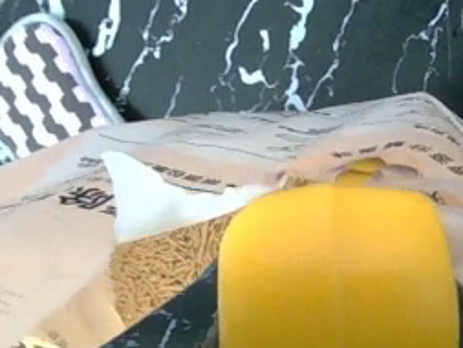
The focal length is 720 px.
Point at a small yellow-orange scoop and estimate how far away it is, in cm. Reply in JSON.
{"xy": [339, 301], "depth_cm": 7.5}
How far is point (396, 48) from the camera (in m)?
0.34
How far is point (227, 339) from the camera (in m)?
0.08
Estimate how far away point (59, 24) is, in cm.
43.2
